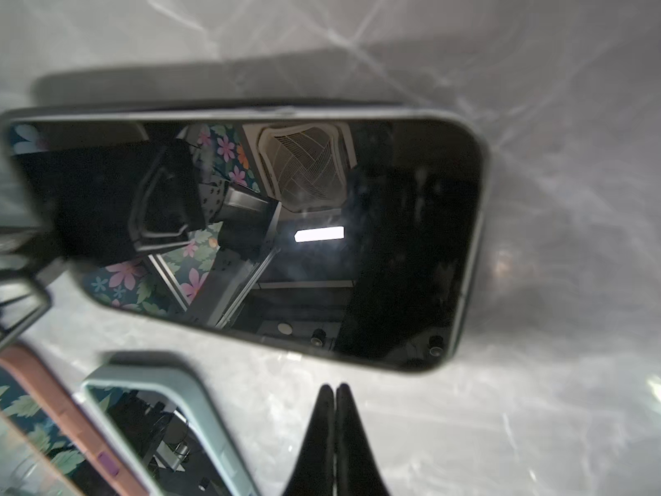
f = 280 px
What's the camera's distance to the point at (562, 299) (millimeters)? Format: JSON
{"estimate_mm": 77}
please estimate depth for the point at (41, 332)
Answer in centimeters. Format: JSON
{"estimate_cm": 16.4}
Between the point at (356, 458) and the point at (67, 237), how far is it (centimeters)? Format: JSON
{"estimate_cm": 12.1}
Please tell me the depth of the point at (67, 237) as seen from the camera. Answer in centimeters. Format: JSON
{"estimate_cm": 10.3}
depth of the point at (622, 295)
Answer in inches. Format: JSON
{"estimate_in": 2.9}
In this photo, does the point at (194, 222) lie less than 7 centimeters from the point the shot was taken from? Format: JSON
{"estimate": false}
